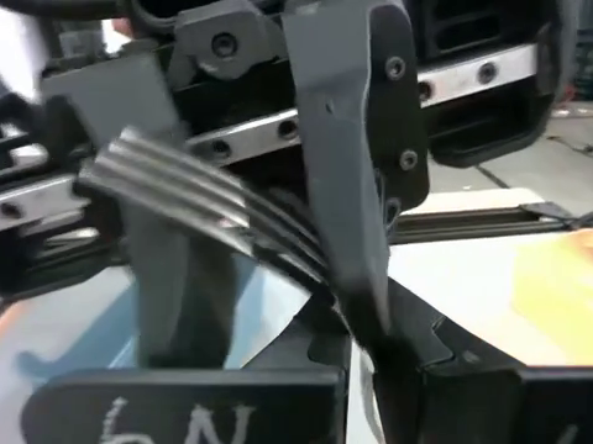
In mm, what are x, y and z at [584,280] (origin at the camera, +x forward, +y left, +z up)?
(431, -328, -67)

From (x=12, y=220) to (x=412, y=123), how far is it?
0.374ft

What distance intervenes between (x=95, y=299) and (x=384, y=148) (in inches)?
18.35

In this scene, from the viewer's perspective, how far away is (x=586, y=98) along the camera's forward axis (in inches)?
172.86

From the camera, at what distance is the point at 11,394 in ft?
1.196

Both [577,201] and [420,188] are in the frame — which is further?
[577,201]

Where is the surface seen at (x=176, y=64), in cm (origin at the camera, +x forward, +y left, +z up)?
(10.1, 3.0, 3.9)

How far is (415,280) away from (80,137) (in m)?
0.425

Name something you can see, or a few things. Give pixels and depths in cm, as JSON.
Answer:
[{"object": "tines", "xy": [185, 189], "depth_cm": 8.3}]

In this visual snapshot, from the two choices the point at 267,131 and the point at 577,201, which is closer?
the point at 267,131

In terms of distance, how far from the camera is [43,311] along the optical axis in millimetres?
467

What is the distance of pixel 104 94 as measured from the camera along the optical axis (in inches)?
3.57

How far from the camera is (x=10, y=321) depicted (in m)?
0.456

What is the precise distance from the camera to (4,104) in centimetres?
11.1

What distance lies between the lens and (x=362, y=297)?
0.249 ft

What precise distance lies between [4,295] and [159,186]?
84 millimetres

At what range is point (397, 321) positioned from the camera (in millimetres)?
75

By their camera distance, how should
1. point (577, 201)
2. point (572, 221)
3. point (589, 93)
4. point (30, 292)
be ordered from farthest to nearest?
point (589, 93)
point (577, 201)
point (572, 221)
point (30, 292)
